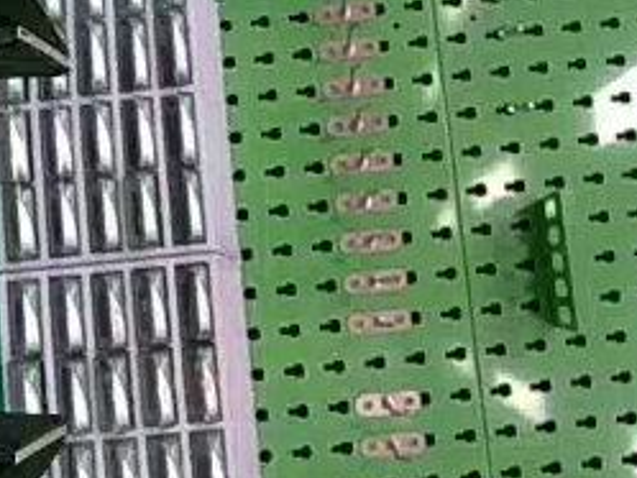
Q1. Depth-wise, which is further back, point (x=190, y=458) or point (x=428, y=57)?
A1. Point (x=428, y=57)

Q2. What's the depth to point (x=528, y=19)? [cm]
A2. 71.7 cm

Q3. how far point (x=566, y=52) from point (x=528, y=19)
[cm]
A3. 6.6 cm

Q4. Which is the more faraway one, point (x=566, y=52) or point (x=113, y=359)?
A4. Point (x=566, y=52)

